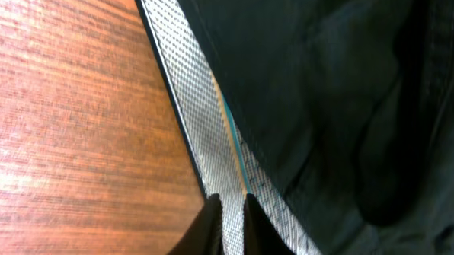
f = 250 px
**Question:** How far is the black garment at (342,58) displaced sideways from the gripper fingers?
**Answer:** About 5.5 centimetres right.

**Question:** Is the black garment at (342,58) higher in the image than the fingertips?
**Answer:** Yes.

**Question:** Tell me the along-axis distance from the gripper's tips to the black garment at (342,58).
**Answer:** 5.6 centimetres more.

